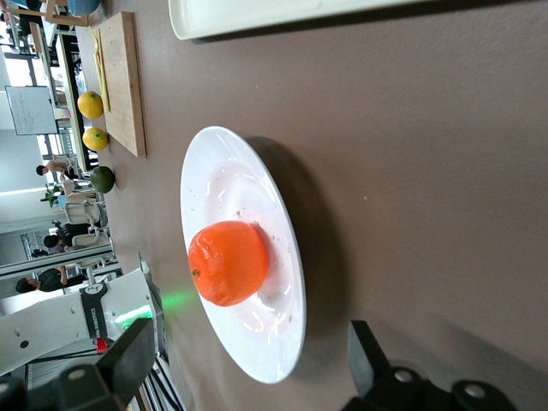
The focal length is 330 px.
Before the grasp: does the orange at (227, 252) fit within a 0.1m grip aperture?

yes

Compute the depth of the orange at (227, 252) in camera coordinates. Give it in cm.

26.2cm

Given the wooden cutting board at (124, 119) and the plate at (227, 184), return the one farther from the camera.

the wooden cutting board

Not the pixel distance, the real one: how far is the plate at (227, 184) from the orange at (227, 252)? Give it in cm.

7.4cm

